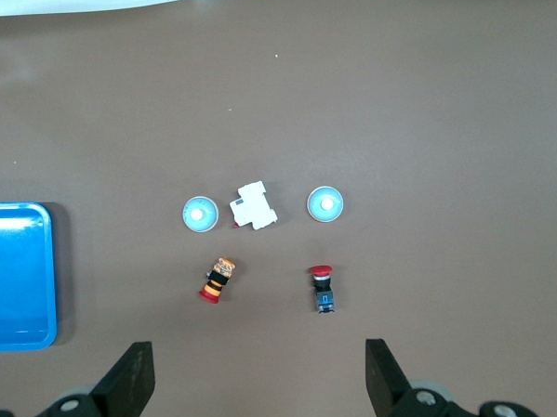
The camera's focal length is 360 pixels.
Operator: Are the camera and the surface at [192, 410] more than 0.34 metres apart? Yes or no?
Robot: yes
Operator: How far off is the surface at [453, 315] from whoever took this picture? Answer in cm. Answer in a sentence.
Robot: The surface at [453, 315] has a depth from the camera of 65.2 centimetres.
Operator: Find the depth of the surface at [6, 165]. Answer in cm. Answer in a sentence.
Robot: Along the camera's viewing axis, the surface at [6, 165] is 66.2 centimetres out.
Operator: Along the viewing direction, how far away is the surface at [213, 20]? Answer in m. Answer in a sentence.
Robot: The camera sees the surface at [213, 20] at a depth of 0.655 metres.
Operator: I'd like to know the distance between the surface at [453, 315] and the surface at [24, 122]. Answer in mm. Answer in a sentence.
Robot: The vector from the surface at [453, 315] to the surface at [24, 122] has a length of 864 millimetres.
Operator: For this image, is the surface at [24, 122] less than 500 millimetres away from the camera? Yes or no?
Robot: no
